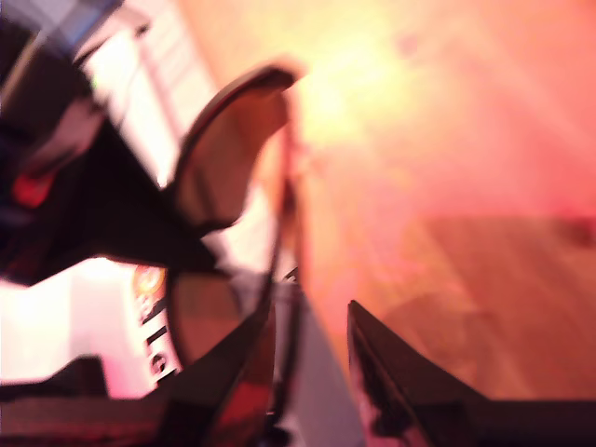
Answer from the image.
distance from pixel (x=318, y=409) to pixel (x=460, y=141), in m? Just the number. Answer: 0.180
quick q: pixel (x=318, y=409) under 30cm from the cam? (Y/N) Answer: Y
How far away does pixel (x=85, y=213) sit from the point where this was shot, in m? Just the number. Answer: 0.131
